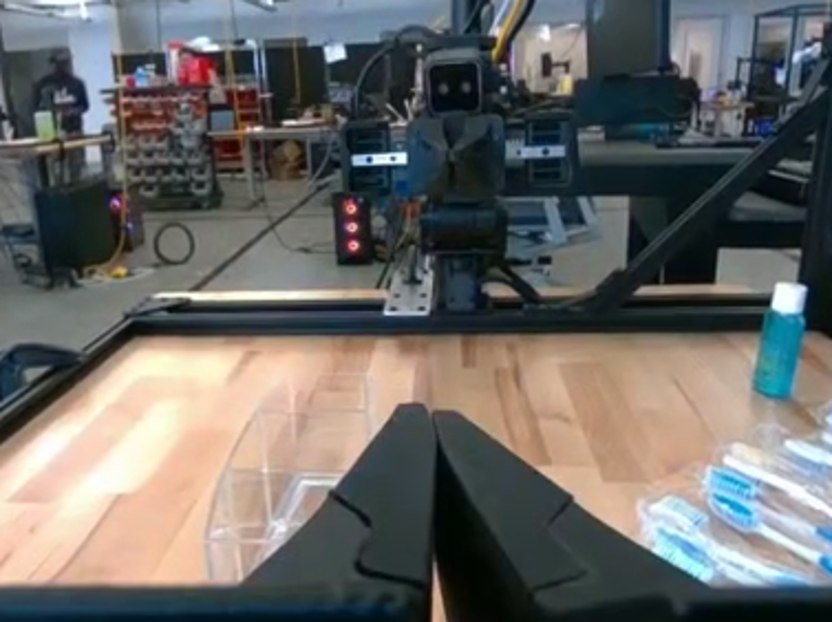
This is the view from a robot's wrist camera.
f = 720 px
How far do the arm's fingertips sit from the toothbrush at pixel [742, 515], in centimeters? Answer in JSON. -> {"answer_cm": 28.4}
